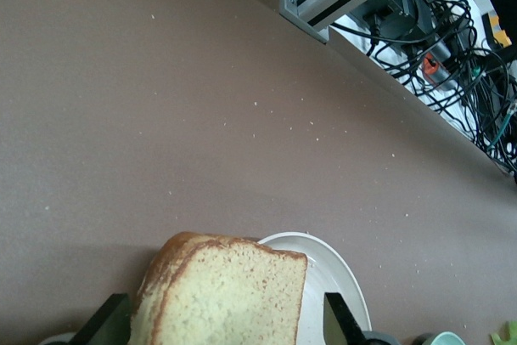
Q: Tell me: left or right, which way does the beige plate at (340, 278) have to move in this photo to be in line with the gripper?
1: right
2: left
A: 2
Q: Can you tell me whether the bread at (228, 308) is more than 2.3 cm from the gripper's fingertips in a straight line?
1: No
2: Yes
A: 1
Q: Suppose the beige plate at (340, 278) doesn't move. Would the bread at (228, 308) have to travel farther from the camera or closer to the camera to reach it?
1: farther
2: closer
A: 1
